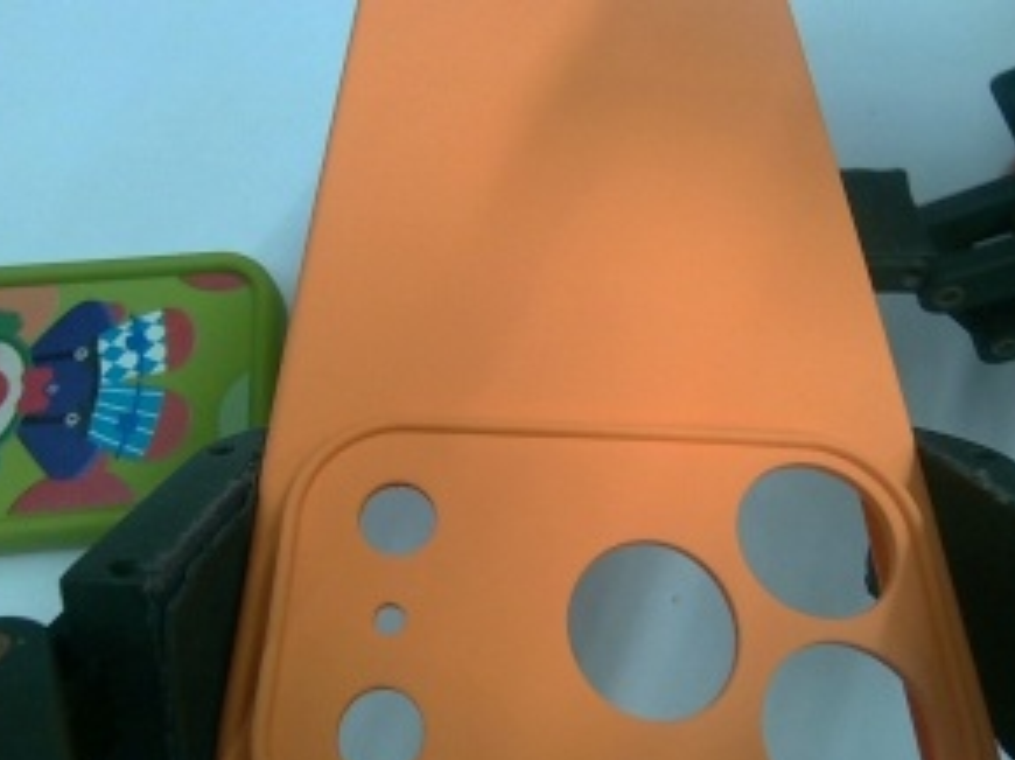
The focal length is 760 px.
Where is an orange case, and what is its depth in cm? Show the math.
Position in the image: (586, 341)
Edge pixels: (276, 420), (906, 417)
Size in pixels = √((906 − 276)² + (420 − 417)²) = 630 px
True size ≈ 6.8 cm
Distance from the camera = focal length × true size ÷ size in pixels = 760 × 6.8 ÷ 630 = 8.2 cm
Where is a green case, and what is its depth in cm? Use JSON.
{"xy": [5, 394], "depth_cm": 18.2}
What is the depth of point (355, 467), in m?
0.078
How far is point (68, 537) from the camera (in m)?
0.170
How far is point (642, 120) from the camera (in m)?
0.100
